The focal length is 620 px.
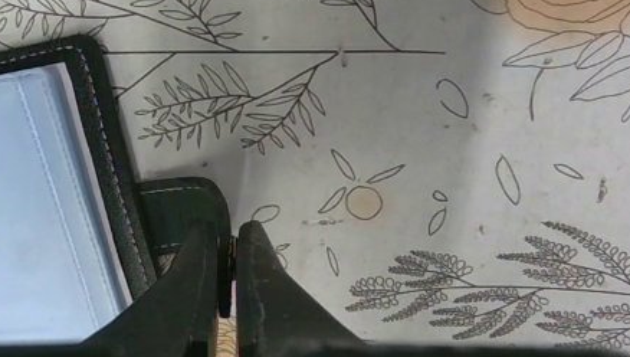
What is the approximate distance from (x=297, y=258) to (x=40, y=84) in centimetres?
8.1

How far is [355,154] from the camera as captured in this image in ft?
0.518

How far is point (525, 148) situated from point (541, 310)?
44 mm

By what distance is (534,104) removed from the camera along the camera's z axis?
0.152 m

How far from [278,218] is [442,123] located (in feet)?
0.156

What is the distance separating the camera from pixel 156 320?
0.279 ft

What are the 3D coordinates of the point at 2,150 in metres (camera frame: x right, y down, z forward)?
(-0.086, -0.008, 0.161)

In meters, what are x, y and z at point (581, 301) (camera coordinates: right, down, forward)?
(0.067, 0.031, 0.168)

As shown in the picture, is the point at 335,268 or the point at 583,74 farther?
the point at 335,268

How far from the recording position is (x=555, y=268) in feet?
0.542

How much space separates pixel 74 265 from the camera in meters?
0.171

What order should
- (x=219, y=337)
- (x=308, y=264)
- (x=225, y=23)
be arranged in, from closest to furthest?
(x=219, y=337) → (x=225, y=23) → (x=308, y=264)

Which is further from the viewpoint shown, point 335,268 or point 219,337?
point 335,268

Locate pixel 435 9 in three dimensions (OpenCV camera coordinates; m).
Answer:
(0.027, -0.039, 0.145)

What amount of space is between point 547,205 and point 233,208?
0.078m

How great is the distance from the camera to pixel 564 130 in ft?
0.503

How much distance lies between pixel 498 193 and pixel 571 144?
0.78 inches

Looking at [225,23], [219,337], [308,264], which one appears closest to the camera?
[219,337]

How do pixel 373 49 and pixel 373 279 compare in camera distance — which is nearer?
pixel 373 49

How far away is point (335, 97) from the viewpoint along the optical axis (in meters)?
0.153

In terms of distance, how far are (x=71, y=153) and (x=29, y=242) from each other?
32mm

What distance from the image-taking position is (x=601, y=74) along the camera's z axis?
0.148m

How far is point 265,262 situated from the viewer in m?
0.114
